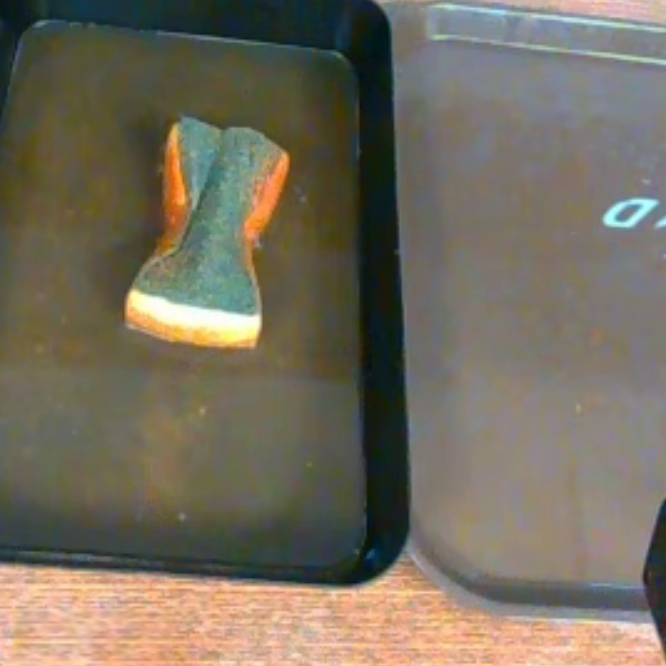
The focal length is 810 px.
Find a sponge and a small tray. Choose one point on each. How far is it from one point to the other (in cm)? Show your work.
Sponge: at (193, 300), depth ≈ 31.9 cm
Small tray: at (88, 445), depth ≈ 31.9 cm
Gap across the image ≈ 7.1 cm
Depth gap = 31.9 - 31.9 = 0.0 cm
Straight-line distance = √(gap across the image² + depth gap²) = √(7.1² + 0.0²) = 7.1 cm
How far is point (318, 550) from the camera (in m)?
0.312
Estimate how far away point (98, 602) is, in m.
0.295
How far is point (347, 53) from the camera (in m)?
0.420
